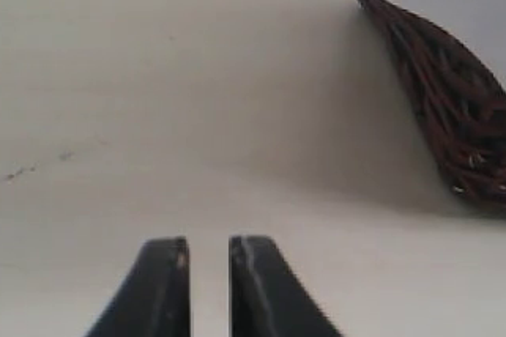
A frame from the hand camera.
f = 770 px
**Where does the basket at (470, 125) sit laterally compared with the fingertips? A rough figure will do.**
Right: 134 millimetres.

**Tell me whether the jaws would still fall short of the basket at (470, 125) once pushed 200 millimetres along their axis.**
Yes.

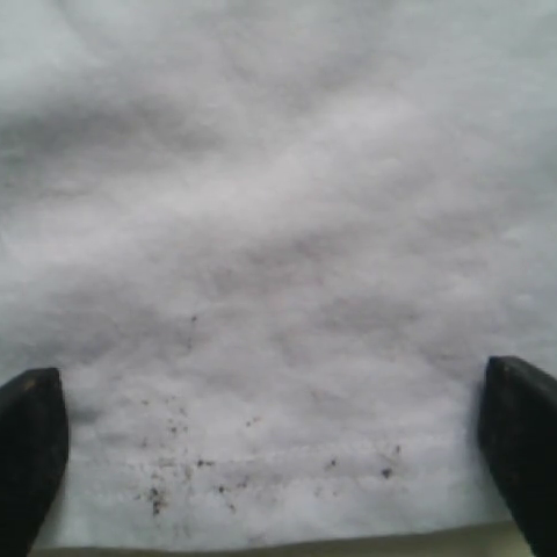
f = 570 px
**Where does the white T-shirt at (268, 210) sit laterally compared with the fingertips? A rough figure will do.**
Left: 1 millimetre.

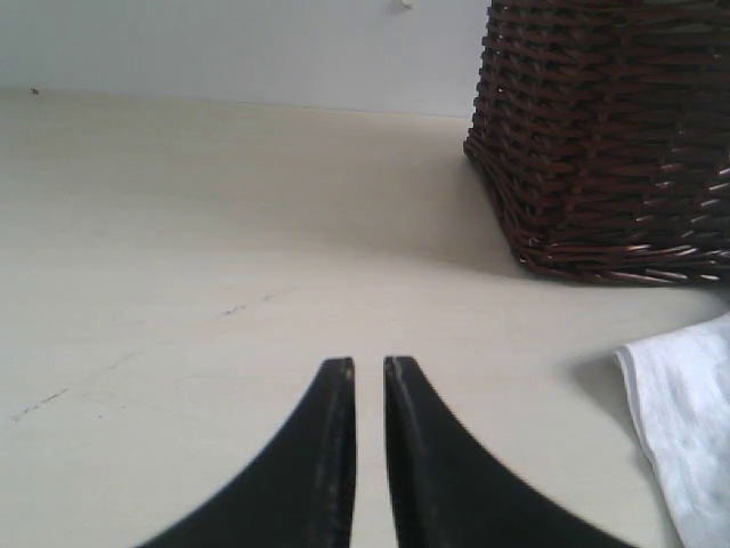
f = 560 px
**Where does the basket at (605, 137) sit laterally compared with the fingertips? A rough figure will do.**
Right: 148 millimetres.

